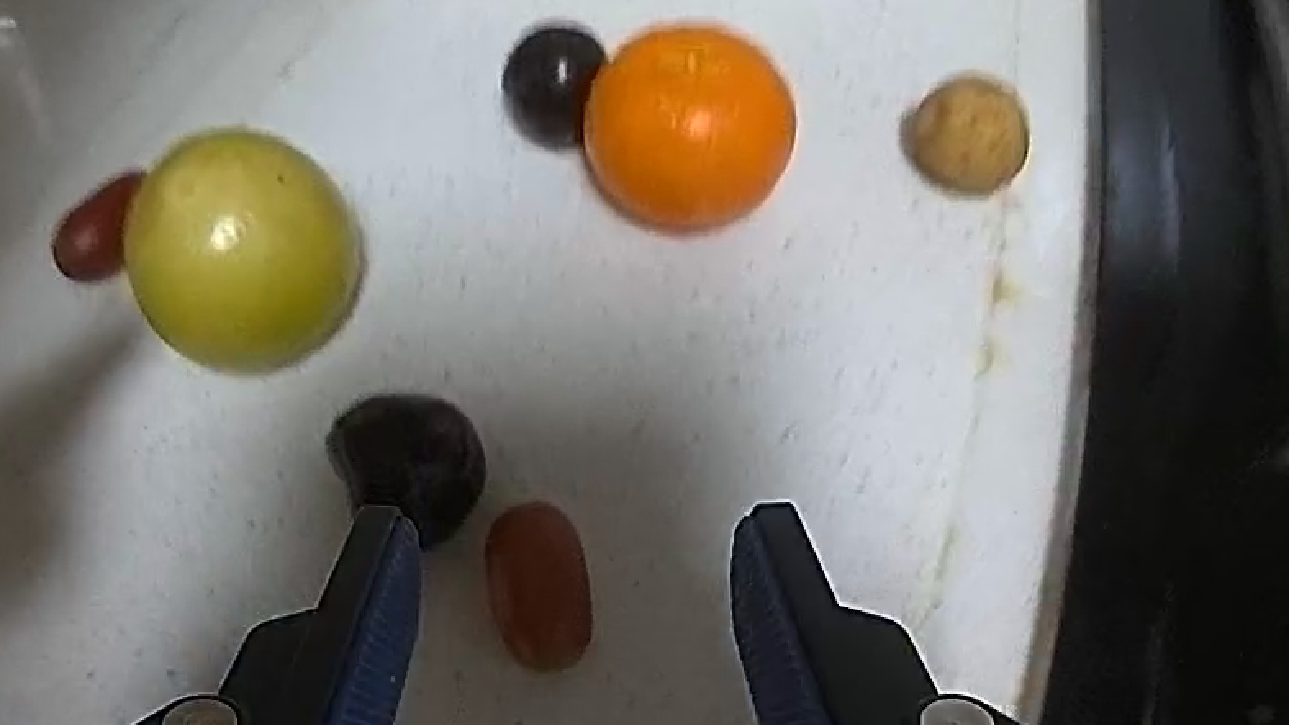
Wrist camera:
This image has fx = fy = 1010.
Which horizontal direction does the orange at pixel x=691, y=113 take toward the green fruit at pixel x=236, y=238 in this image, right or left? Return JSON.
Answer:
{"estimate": "left"}
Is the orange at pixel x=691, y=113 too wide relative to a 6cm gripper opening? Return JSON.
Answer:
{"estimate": false}
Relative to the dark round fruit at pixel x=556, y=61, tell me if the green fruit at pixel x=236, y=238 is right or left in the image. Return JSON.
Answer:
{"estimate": "left"}
